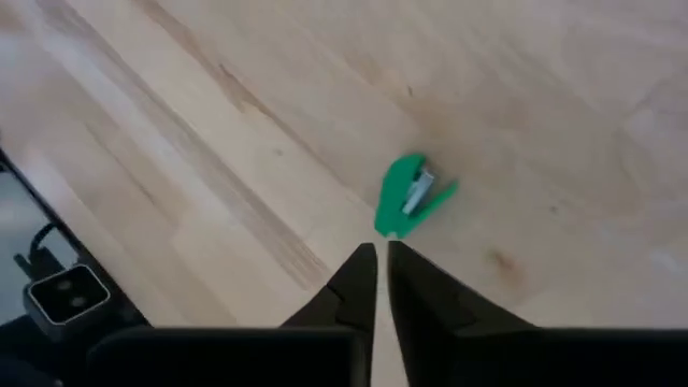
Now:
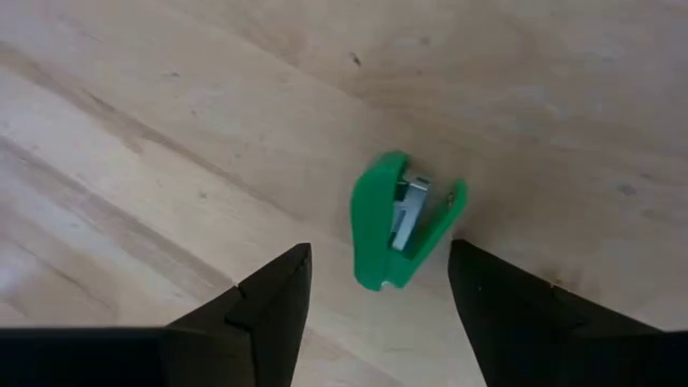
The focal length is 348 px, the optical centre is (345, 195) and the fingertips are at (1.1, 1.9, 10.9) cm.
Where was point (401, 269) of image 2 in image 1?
[404, 225]
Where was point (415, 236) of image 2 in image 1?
[418, 207]
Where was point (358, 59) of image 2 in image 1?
[411, 91]
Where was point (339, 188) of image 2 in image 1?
[376, 167]
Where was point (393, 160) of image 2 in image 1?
[415, 159]
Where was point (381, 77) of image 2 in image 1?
[423, 103]
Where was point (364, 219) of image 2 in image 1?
[390, 189]
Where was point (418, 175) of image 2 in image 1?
[430, 168]
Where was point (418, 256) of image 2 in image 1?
[416, 220]
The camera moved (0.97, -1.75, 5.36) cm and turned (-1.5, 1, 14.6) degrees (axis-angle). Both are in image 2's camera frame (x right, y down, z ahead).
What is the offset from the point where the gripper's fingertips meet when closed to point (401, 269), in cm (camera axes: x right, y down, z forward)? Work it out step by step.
Match in image 1: (404, 225)
Lens distortion: small
Corrected for the turn = (404, 225) rotated by (1.5, -1, -14.6) degrees = (402, 201)
Parallax in y = 201 - 269 = -68 px
Pixels from centre = 201 - 195 = 6 px
Depth = (focal length * move down - pixels from centre * move ahead) / parallax = (348 * (-1.75) - 6 * 5.36) / (-68) = (-609 - 32.16) / (-68) = -641.16 / (-68) = 9.4 cm
Right of the camera = (x - centre x) * depth / focal length = (401 - 345) * 9.4 / 348 = 1.5 cm
Down from the camera = (y - centre y) * depth / focal length = (269 - 195) * 9.4 / 348 = 2.0 cm
Offset = (right, down, depth) - fingertips = (1.5, 2.0, 9.4) - (1.1, 1.9, 10.9) = (0.4, 0.1, -1.5) cm
Between the fingers? yes
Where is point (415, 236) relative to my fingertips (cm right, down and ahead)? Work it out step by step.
Match in image 1: (418, 207)
Lens distortion: small
Corrected for the turn = (418, 207) rotated by (1.5, -1, -14.6) degrees = (411, 180)
Parallax in y = 180 - 236 = -56 px
Pixels from centre = 180 - 195 = -15 px
Depth = (focal length * move down - pixels from centre * move ahead) / parallax = (348 * (-1.75) - (-15) * 5.36) / (-56) = (-609 - (-80.4)) / (-56) = -528.6 / (-56) = 9.4 cm
Right of the camera = (x - centre x) * depth / focal length = (415 - 345) * 9.4 / 348 = 1.9 cm
Down from the camera = (y - centre y) * depth / focal length = (236 - 195) * 9.4 / 348 = 1.1 cm
Offset = (right, down, depth) - fingertips = (1.9, 1.1, 9.4) - (1.1, 1.9, 10.9) = (0.8, -0.8, -1.5) cm
Between the fingers? maybe
